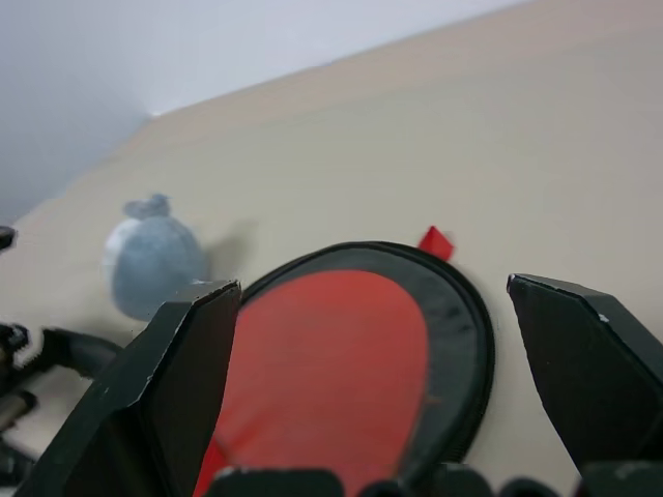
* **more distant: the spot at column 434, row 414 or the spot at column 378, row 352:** The spot at column 378, row 352.
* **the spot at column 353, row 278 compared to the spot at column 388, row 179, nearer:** The spot at column 353, row 278.
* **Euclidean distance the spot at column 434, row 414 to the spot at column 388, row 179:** 7.9 in.
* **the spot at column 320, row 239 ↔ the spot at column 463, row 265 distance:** 4.3 in.
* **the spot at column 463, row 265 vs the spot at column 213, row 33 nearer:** The spot at column 463, row 265.
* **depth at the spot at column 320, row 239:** 12.0 in.
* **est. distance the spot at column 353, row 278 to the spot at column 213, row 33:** 25.8 in.
